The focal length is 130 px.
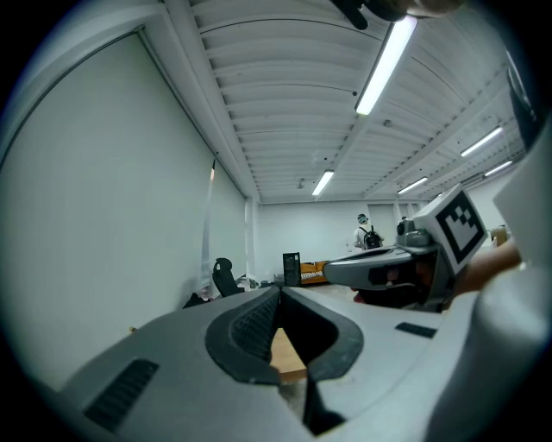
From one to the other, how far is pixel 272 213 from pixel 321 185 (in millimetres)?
2001

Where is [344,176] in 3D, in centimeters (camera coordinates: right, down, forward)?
(182.7, -123.2, 320.7)

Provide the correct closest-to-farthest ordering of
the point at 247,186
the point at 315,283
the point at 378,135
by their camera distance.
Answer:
the point at 378,135, the point at 247,186, the point at 315,283

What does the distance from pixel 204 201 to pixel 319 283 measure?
141.44 inches

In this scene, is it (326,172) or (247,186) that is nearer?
(326,172)

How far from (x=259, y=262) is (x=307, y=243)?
1650 millimetres

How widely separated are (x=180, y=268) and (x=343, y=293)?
323.3cm

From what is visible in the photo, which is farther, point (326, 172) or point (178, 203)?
point (326, 172)

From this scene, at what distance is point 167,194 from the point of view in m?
0.92

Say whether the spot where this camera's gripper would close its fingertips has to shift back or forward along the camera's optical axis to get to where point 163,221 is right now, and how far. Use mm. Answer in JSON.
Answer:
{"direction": "forward", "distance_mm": 758}

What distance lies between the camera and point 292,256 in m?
2.94

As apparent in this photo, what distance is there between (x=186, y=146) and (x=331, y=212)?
4.38 meters

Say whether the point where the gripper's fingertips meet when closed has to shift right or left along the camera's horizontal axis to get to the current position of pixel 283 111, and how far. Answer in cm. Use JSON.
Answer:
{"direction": "right", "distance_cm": 7.5}

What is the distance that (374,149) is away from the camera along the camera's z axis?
2111mm

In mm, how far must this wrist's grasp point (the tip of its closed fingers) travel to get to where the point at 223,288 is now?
1330

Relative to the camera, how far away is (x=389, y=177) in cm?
295.2

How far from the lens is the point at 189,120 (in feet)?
3.52

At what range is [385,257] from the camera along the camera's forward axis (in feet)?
0.35

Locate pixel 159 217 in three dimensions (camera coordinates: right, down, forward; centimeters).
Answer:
(-93.3, -3.0, 82.9)

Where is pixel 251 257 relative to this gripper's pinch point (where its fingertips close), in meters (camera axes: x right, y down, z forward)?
(-0.664, 0.859, 3.085)

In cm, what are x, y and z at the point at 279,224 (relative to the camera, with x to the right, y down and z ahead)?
(5.6, 10.4, 427.3)

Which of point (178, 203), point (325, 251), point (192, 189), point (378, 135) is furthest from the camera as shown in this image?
point (325, 251)

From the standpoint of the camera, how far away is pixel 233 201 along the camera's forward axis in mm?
2591

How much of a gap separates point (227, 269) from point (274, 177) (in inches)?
99.68

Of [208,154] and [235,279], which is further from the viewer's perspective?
[235,279]

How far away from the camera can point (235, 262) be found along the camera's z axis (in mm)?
2469

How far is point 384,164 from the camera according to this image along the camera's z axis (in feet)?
8.36
